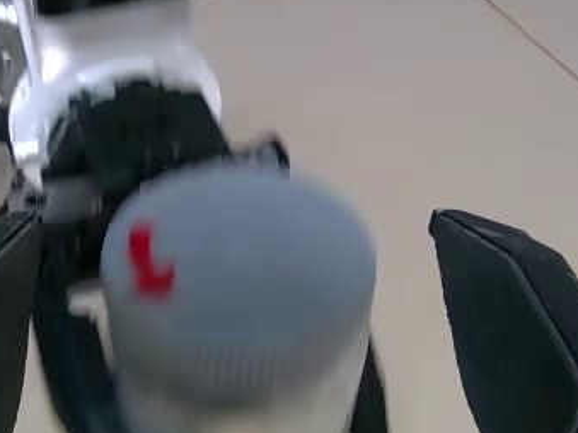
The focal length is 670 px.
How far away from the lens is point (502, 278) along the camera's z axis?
0.106 metres

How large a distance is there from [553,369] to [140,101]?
149mm

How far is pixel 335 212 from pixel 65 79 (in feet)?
0.379

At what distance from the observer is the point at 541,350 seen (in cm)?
9.4

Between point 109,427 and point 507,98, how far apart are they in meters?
0.540

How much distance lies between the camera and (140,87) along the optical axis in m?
0.208

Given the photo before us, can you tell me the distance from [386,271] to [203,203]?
309 millimetres

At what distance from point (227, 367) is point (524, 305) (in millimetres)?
49

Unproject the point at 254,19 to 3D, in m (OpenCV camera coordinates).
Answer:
(-0.035, -0.198, 0.671)

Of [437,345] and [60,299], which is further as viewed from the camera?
[437,345]

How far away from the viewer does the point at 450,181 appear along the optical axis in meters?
0.512

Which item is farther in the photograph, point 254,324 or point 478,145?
point 478,145

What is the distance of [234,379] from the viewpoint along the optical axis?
11.9 centimetres

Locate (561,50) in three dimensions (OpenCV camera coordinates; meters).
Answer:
(0.266, -0.165, 0.703)

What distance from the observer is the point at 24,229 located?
10.9cm

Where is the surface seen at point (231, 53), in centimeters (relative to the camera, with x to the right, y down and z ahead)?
(-5.4, -14.9, 61.1)

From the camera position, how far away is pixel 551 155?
556 millimetres

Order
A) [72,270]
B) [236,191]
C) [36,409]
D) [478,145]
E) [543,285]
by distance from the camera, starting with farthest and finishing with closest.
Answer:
[478,145], [36,409], [72,270], [236,191], [543,285]

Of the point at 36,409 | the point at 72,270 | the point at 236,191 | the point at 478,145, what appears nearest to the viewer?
the point at 236,191

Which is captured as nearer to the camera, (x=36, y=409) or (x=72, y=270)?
(x=72, y=270)

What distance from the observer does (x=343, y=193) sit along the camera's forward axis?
484 millimetres

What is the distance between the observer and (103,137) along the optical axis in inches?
7.68
